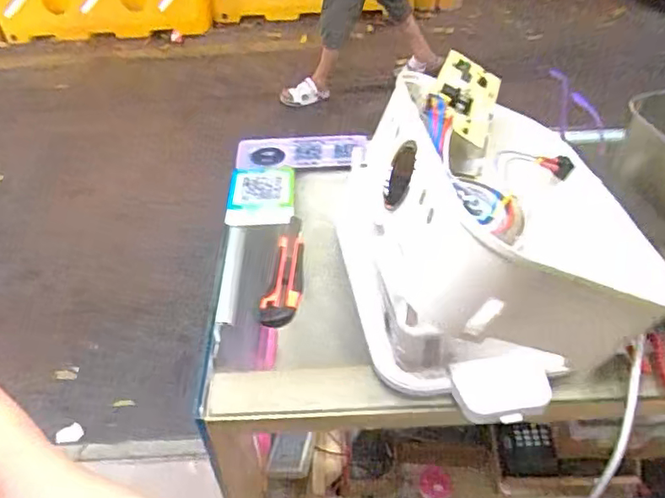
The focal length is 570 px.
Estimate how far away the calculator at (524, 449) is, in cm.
73.5
